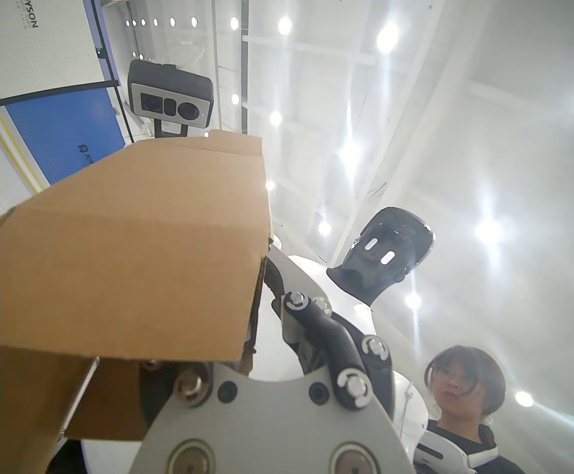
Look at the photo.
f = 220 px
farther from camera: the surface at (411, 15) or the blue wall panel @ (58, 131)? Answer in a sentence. Comparing how far the surface at (411, 15) and the blue wall panel @ (58, 131) are from the camera, the farther is the surface at (411, 15).
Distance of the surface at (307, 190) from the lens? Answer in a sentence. The surface at (307, 190) sits 5.19 m from the camera.
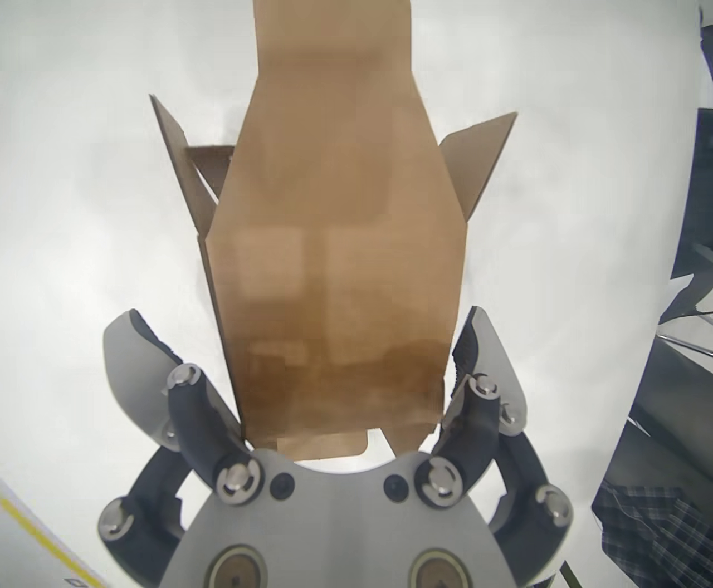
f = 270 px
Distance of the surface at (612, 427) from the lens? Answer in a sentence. The surface at (612, 427) sits 0.25 m from the camera.
